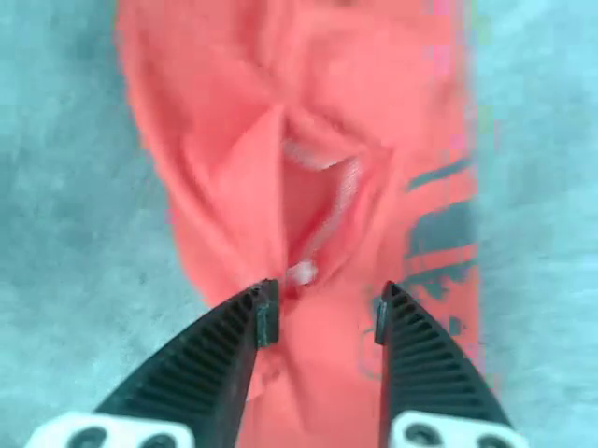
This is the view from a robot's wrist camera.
Q: Say which is nearer to the lens: the spot at pixel x=461, y=420 or the spot at pixel x=446, y=93. Reply in plain English.
A: The spot at pixel x=461, y=420 is closest.
Q: From the camera, how far is the spot at pixel x=151, y=382? Reply in plain English.
A: Looks like 8.6 cm.
Q: Straight-line distance, the spot at pixel x=446, y=93 to the spot at pixel x=449, y=174? Reply in plain English.
A: The distance is about 3.5 cm.
Q: which of the spot at pixel x=82, y=21 and the spot at pixel x=90, y=208 does the camera see from farther away
Reply in plain English.
A: Farther: the spot at pixel x=90, y=208
